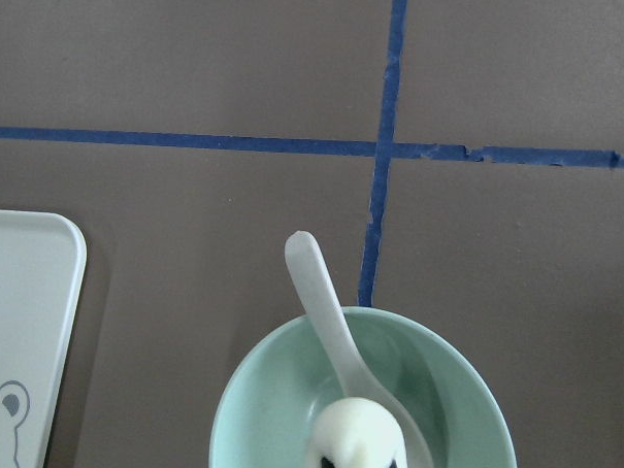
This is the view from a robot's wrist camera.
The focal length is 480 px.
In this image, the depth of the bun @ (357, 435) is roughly 0.175 m.
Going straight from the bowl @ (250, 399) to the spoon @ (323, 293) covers 0.069 m.
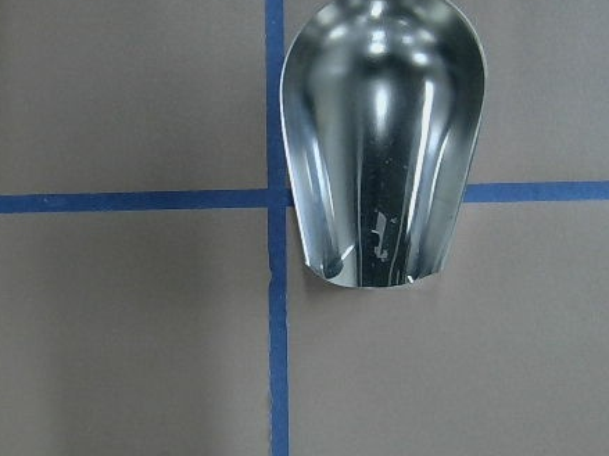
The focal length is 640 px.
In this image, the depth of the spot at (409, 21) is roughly 0.305 m.
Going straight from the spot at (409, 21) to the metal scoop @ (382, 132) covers 0.052 m.
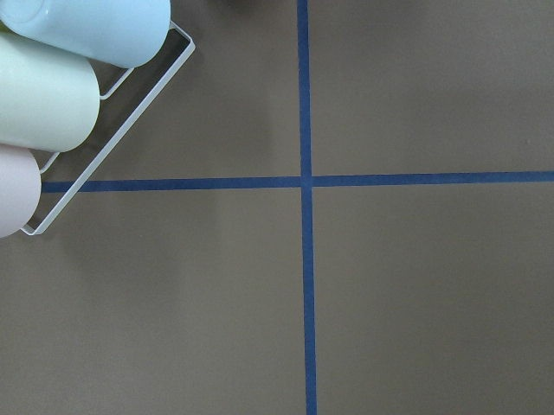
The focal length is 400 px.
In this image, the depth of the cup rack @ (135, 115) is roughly 0.362 m.
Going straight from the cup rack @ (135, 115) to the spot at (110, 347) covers 0.214 m.
